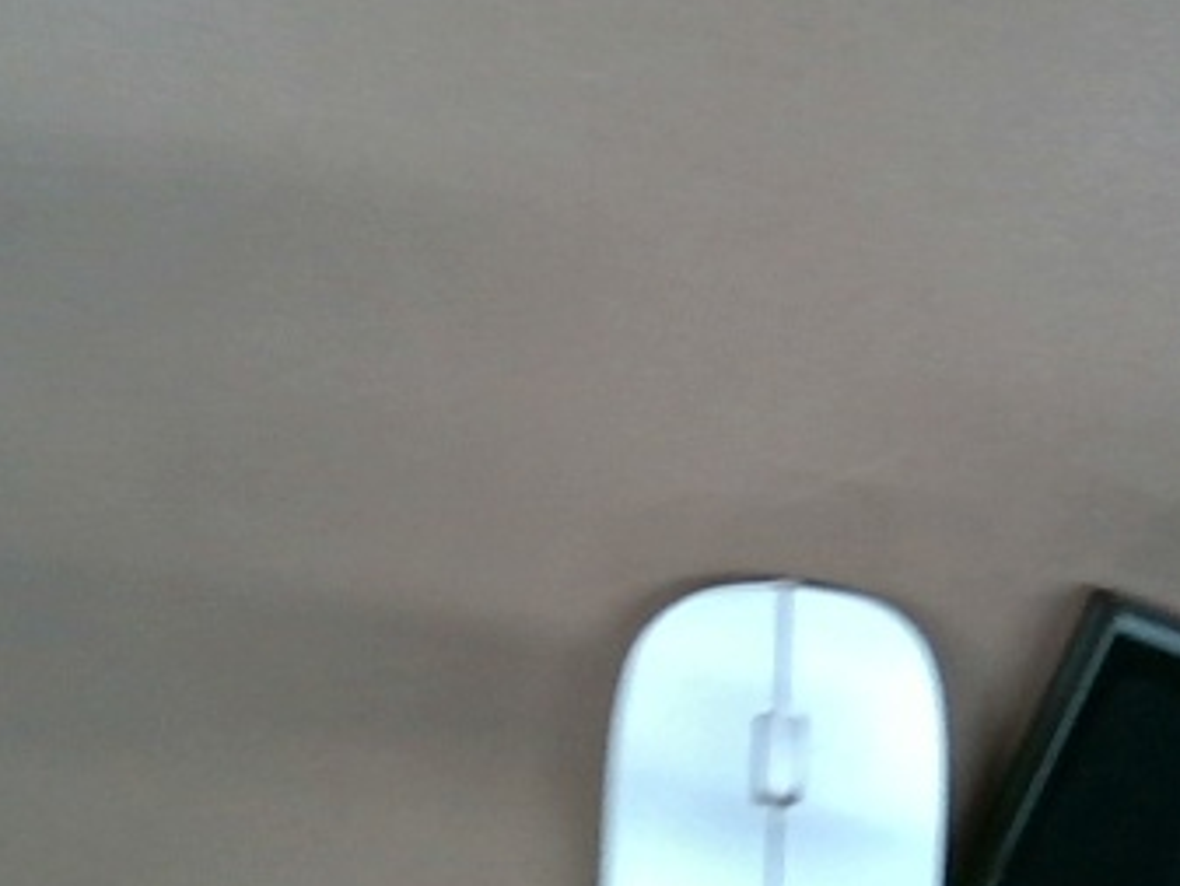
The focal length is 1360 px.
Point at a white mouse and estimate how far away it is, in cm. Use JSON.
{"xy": [779, 712], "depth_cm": 22.3}
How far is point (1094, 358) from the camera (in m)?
0.231
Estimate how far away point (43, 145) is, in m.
0.226
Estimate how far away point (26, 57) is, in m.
0.223
